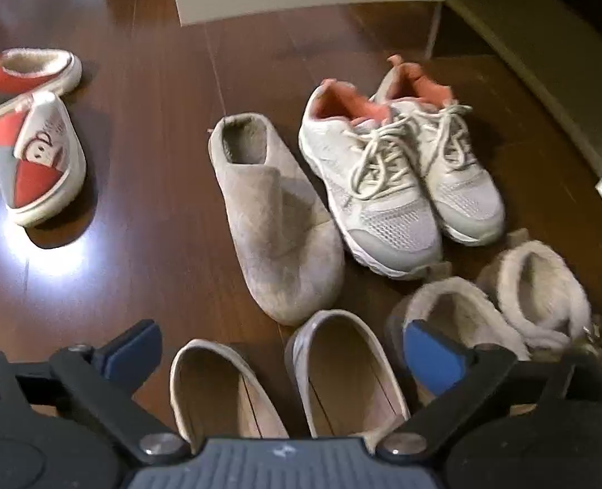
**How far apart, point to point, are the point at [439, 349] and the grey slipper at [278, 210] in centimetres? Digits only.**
30.4

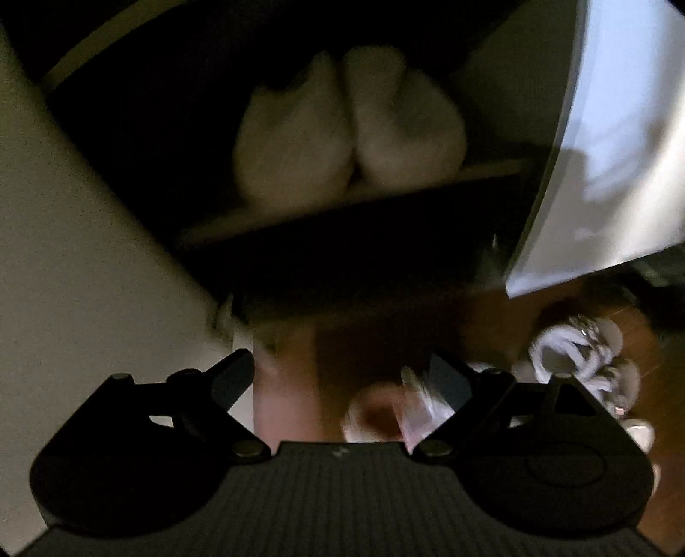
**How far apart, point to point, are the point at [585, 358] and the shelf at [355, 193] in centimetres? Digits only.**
41.0

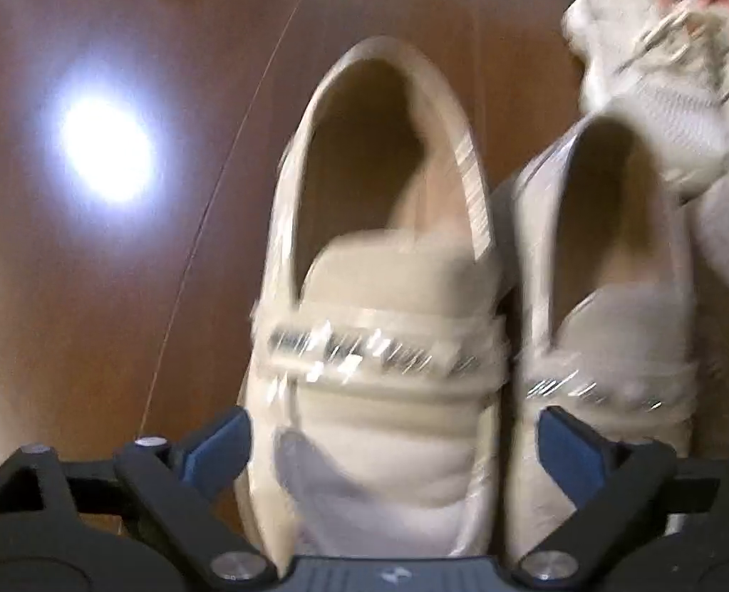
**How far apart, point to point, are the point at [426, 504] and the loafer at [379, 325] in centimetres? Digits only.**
6.0

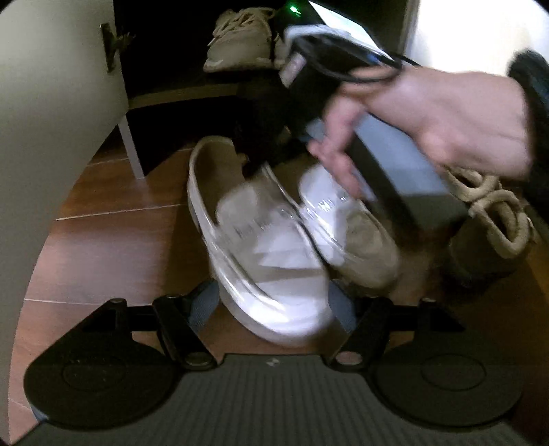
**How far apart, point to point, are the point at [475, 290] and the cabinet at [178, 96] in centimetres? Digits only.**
48.6

